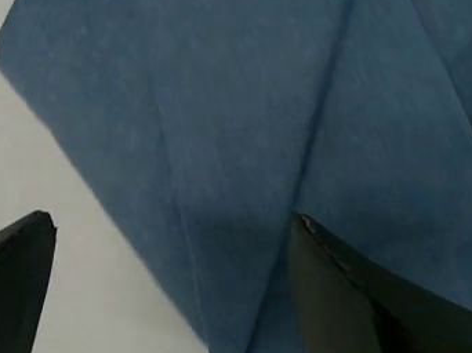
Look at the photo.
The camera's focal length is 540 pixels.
the blue cloth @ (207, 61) lateral side vs the fingertips = right
the blue cloth approach depth from the gripper tips (centimetres) = 9
